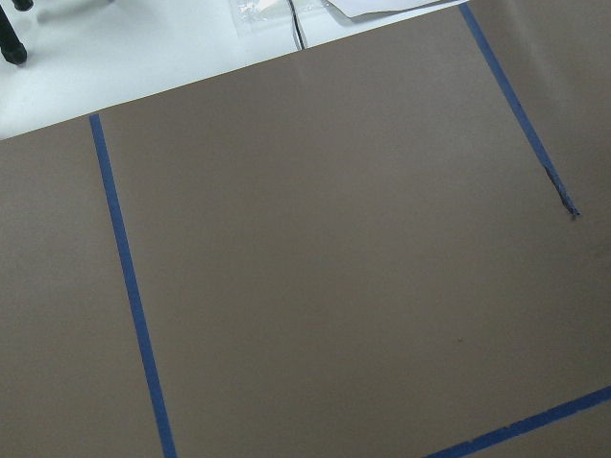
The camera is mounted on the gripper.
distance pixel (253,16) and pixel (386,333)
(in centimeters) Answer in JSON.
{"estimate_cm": 44.6}
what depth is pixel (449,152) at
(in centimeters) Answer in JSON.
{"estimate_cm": 43.3}
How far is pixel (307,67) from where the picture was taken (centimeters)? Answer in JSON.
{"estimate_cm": 46.2}
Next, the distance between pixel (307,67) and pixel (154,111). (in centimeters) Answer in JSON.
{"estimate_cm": 16.2}
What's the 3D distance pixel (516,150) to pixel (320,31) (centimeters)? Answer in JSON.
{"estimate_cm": 29.9}
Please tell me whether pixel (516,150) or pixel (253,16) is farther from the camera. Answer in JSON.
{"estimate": "pixel (253,16)"}
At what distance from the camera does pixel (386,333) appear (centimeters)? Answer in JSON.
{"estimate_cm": 38.7}
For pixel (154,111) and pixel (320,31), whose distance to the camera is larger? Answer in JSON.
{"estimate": "pixel (320,31)"}
